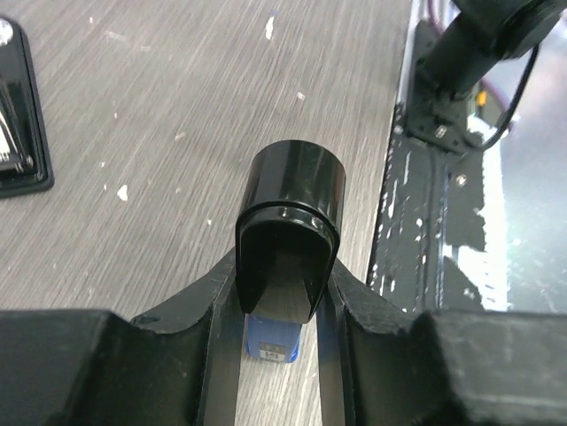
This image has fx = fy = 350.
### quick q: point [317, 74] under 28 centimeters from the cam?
no

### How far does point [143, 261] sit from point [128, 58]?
about 18.1 centimeters

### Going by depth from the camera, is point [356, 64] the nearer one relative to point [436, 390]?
no

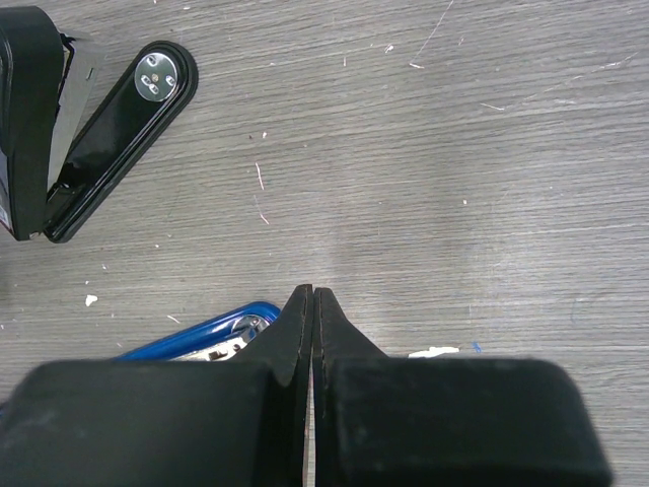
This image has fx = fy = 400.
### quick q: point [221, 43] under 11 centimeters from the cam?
no

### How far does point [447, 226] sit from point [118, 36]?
about 23.8 centimeters

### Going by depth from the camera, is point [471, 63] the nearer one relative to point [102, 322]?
yes

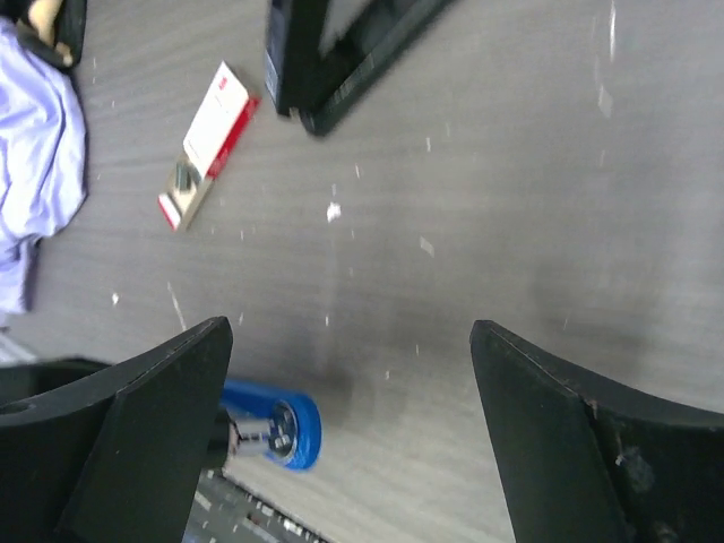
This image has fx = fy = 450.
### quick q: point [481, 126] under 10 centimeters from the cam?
no

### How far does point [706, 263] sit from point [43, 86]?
about 57.9 centimeters

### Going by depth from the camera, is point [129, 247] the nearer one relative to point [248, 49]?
no

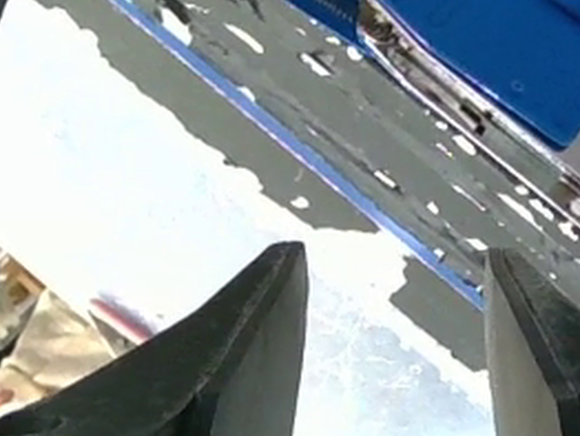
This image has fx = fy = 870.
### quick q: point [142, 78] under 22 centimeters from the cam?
no

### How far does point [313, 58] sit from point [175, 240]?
about 20.3 centimeters

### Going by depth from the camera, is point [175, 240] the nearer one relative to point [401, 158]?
no

